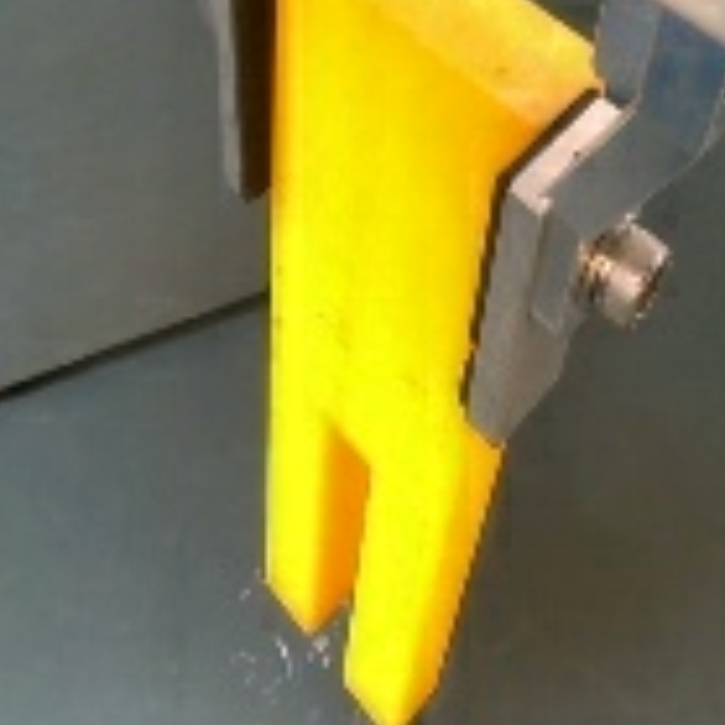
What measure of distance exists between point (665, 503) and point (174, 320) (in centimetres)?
22.7

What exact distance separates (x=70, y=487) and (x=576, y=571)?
0.21m

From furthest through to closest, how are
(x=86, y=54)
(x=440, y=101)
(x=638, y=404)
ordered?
1. (x=86, y=54)
2. (x=638, y=404)
3. (x=440, y=101)

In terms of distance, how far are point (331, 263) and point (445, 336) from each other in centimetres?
2.6

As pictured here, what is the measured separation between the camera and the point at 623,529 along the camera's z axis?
269 mm

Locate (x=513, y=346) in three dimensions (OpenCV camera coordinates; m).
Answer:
(0.023, -0.002, 0.125)

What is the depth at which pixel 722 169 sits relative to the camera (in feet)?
0.89

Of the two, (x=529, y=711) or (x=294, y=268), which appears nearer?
(x=294, y=268)

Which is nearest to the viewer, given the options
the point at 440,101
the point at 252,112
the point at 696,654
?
the point at 440,101

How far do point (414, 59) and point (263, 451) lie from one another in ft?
0.84

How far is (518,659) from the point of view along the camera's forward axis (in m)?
0.28

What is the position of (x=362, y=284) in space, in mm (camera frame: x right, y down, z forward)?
(0, -11, 154)

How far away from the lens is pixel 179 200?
37.7 cm

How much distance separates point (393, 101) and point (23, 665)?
26.0 centimetres

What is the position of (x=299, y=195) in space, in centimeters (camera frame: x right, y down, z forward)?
(-1.2, -2.3, 15.3)

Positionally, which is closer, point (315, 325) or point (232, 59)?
point (232, 59)

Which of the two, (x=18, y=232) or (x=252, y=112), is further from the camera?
(x=18, y=232)

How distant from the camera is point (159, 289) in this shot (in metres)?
0.38

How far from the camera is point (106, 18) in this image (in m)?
0.36

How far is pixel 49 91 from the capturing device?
1.157 feet

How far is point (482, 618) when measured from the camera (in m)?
0.29

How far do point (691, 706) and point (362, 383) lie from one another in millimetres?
149

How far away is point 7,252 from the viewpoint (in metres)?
0.36
